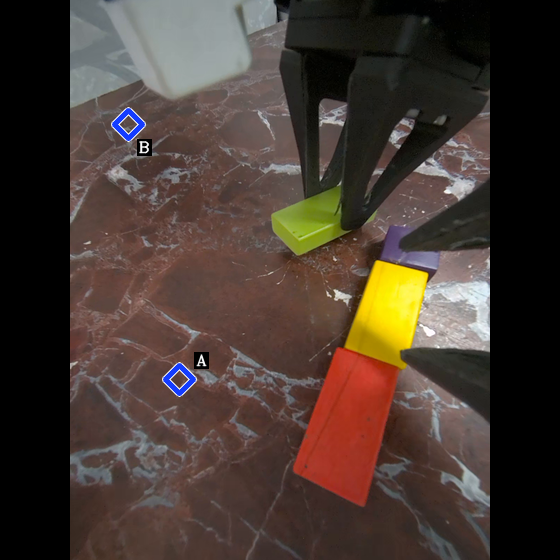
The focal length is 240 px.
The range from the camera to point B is 29cm.
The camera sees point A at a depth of 13cm.
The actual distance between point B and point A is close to 31cm.
